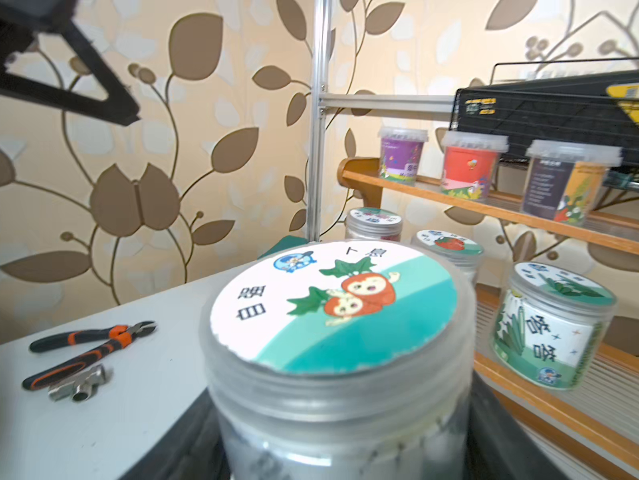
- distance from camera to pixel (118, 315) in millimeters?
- About 553 millimetres from the camera.
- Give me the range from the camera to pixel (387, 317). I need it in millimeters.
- Its depth is about 62 millimetres.
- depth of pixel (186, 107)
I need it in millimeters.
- Roughly 588 millimetres.
